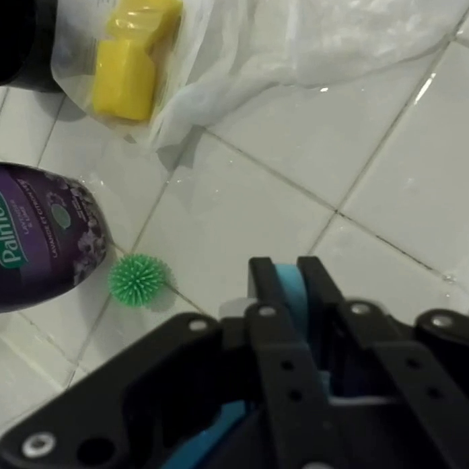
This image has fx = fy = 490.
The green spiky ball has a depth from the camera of 34.1 centimeters.
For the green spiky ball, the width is 3.5 centimeters.
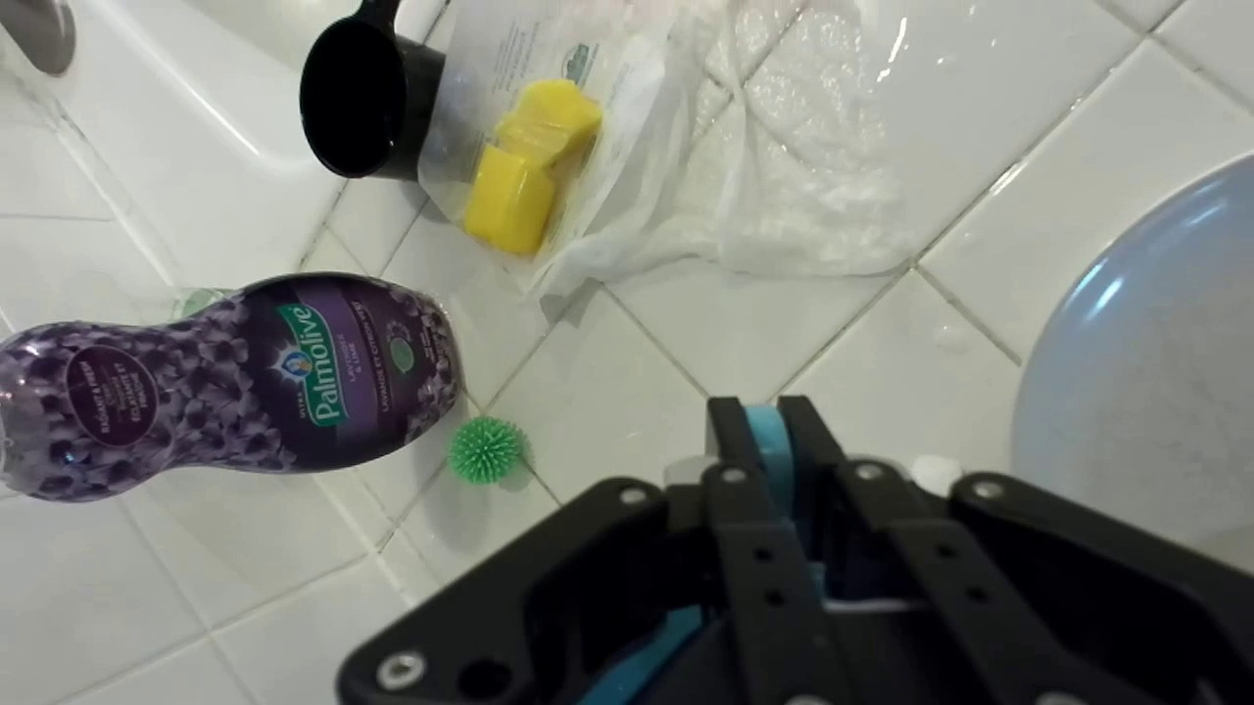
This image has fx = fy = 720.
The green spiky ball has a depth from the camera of 39.4 centimeters.
